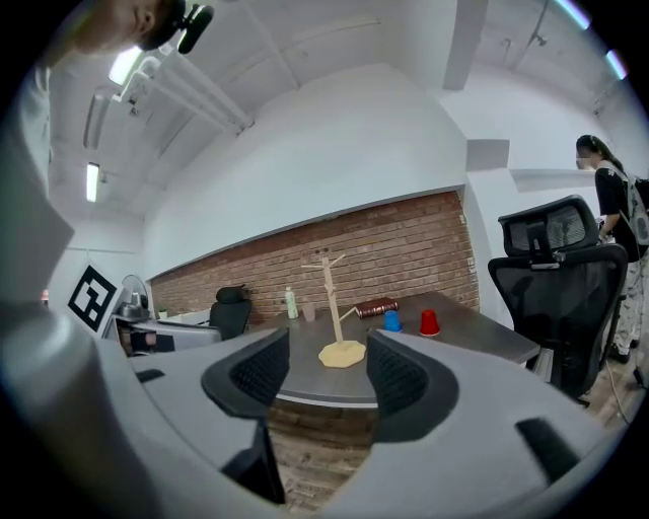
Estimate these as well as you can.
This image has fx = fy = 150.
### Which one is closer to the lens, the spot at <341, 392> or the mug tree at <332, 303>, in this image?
spot at <341, 392>

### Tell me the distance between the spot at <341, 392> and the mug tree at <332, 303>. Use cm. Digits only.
26.2

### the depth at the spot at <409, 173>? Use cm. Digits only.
87.0

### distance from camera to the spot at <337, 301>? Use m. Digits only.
1.117

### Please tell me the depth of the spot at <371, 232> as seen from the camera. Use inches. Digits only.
42.2

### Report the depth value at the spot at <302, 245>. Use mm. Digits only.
1231

